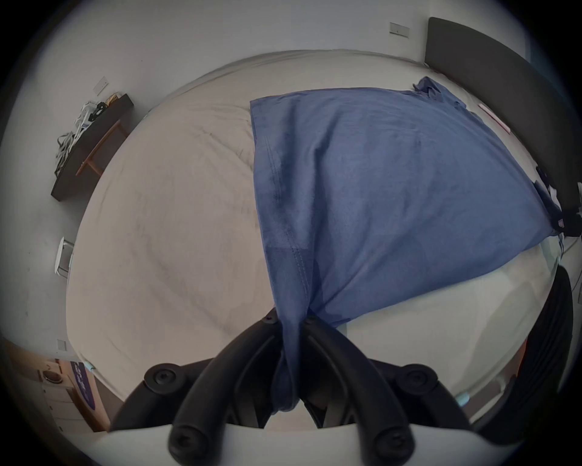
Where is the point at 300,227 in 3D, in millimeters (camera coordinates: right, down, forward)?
(8, -6, 146)

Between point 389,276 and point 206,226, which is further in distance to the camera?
point 206,226

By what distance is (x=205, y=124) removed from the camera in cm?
30.5

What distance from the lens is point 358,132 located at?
0.670ft

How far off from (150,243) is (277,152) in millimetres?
215

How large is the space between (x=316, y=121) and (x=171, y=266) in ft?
0.91

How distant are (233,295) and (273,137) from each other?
20.0 centimetres

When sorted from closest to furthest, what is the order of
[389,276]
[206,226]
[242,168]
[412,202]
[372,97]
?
[389,276]
[412,202]
[206,226]
[242,168]
[372,97]

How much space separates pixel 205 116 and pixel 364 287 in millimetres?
485

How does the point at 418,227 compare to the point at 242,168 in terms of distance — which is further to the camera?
the point at 242,168

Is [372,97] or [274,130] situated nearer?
[274,130]

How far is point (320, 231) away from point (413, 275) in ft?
0.30

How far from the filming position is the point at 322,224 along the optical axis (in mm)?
155

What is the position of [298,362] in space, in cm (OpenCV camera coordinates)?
(0.4, 7.5, 8.2)

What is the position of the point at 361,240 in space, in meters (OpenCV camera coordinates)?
(0.063, 0.006, 0.145)

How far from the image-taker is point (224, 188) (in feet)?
0.68

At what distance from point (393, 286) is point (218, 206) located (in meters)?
0.20

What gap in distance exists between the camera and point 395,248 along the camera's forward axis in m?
0.14

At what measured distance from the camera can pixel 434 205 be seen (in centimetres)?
14.3

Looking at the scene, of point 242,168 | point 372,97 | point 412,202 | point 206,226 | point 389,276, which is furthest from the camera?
point 372,97

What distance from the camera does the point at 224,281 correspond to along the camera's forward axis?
157mm

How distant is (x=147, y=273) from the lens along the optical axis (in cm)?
17.3

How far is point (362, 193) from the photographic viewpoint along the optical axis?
165 millimetres
